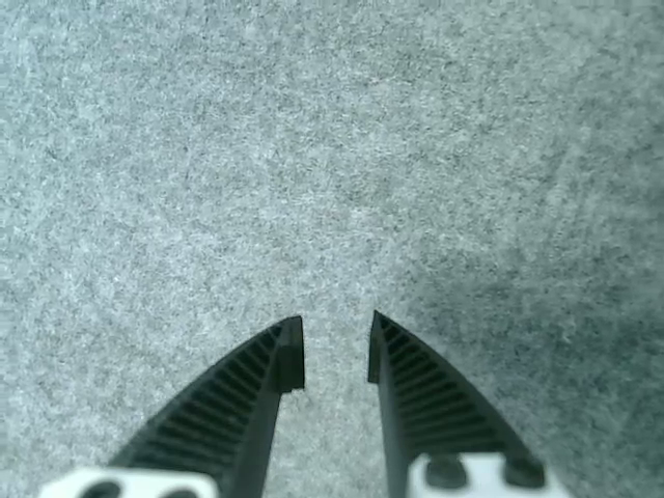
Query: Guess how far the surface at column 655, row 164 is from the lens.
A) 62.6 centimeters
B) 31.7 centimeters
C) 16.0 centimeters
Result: C
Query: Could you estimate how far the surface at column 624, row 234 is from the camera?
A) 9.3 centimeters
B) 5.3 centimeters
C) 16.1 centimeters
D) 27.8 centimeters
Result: C
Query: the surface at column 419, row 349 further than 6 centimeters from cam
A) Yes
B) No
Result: A
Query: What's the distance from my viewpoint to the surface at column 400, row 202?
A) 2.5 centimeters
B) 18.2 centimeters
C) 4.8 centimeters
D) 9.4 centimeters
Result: B
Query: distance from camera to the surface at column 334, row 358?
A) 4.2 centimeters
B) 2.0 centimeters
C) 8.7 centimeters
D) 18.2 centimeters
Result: D
